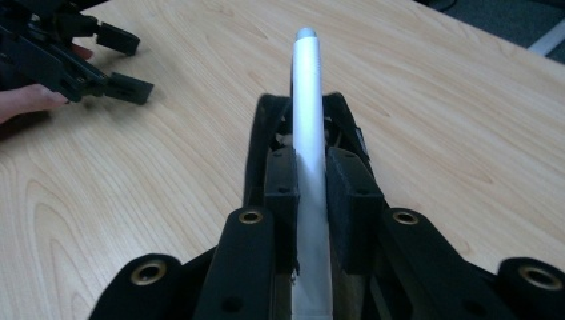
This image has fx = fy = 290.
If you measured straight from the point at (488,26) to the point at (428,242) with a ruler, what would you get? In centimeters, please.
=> 181.1 centimeters
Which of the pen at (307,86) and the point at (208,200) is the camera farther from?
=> the point at (208,200)
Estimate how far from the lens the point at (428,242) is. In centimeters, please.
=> 6.4 centimeters
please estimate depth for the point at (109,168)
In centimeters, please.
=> 25.3 centimeters
